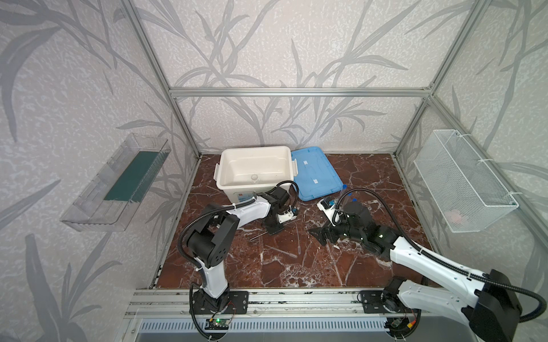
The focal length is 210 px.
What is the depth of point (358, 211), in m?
0.591
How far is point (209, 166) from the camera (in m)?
1.181
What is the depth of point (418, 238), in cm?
91.0
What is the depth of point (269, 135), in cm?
119.0
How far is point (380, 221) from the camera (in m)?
0.962
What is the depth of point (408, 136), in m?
1.154
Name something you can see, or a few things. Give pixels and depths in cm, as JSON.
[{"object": "clear plastic pipette", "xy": [299, 250], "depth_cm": 87.4}]
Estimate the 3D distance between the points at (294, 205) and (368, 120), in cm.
62.4
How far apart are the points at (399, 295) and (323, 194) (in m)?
0.514
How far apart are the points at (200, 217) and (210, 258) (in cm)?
9.7
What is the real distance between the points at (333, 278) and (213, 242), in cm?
53.5
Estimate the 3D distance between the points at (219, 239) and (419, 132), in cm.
109.6
